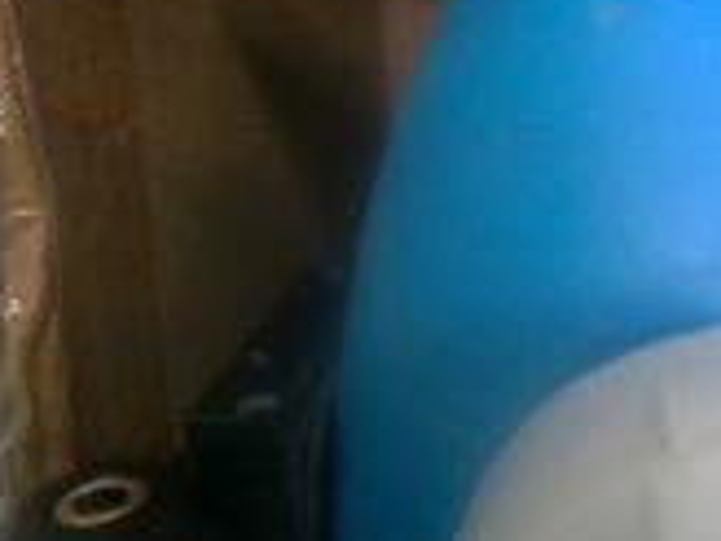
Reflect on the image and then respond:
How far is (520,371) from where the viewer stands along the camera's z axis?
0.222ft

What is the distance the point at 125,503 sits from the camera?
0.237ft

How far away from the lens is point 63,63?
68 mm

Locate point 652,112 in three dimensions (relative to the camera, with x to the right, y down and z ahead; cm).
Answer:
(2.0, -1.1, 6.4)

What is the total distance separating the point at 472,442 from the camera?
70mm

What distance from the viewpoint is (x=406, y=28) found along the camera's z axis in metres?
0.231

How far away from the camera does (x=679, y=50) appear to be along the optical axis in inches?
2.50

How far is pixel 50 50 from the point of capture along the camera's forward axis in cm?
6.6

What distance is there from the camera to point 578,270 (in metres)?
0.065

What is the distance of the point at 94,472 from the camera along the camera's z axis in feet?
0.243
